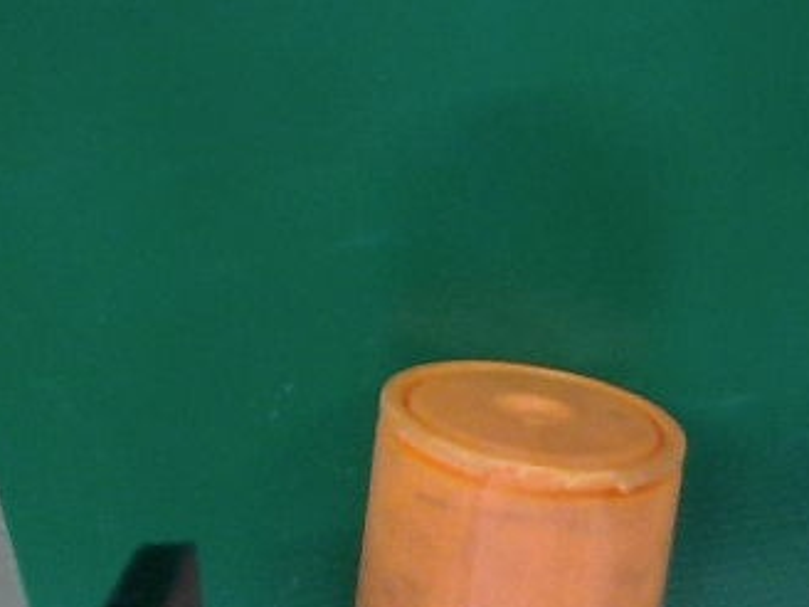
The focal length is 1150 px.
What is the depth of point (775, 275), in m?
0.186
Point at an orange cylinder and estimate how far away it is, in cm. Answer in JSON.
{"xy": [526, 482], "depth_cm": 15.2}
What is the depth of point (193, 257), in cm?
18.0
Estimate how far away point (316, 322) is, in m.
0.182
